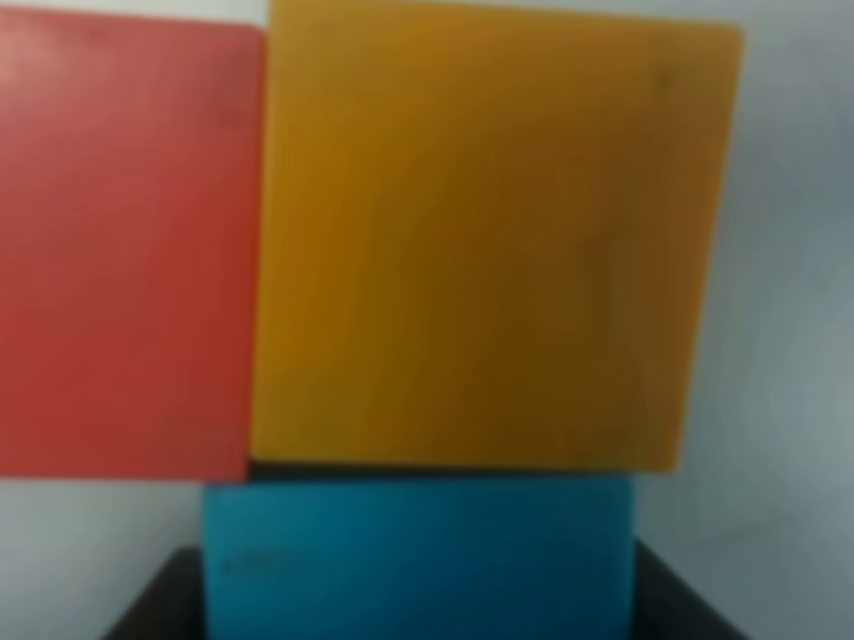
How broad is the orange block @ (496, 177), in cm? 3.9
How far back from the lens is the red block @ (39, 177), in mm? 87
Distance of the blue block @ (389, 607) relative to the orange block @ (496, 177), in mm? 43
